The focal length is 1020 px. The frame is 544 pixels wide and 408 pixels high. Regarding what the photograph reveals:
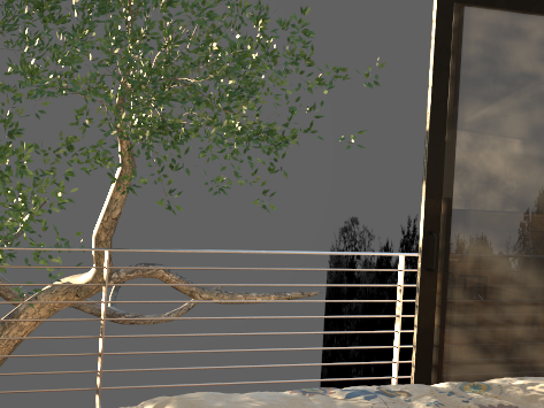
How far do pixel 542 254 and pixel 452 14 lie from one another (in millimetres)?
1163

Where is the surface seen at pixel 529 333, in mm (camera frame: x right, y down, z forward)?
(1144, 574, 4643)

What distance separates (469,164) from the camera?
4.44 meters

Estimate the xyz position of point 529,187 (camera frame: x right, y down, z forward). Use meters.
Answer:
(1.14, -0.08, 4.58)

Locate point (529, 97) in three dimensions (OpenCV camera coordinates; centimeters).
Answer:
(114, -48, 454)

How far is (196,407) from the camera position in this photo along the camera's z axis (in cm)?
283

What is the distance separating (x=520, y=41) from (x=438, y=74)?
0.45 meters

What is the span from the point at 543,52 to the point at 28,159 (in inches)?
166

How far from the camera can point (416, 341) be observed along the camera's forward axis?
4389 mm

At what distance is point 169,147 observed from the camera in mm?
7090

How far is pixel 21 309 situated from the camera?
11.3 m

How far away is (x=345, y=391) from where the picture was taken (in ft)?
10.2

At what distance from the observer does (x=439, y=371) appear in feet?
14.6

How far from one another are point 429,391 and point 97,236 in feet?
24.2

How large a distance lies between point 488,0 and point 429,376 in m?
1.64

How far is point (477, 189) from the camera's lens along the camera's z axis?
4466mm

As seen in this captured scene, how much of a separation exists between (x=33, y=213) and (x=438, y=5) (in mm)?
4619

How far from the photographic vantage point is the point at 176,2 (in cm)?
785
